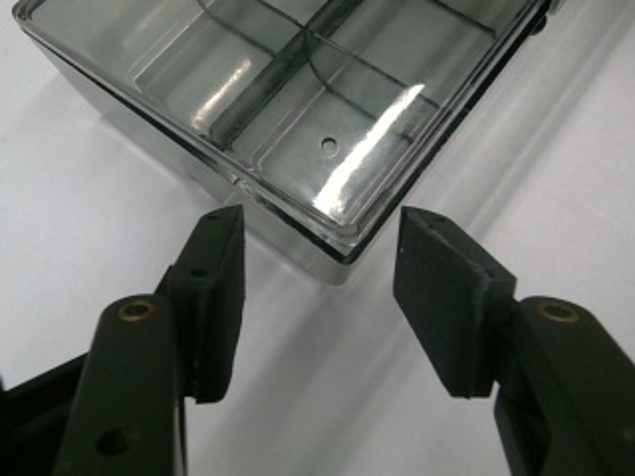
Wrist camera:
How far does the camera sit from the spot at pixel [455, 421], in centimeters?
13.3 cm
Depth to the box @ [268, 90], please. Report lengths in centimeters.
16.1 cm
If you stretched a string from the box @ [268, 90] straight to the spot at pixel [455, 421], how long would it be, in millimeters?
130 mm
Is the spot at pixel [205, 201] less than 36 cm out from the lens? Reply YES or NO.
YES
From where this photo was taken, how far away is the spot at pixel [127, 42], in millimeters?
173 mm
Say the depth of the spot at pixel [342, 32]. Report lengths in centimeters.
17.3 cm
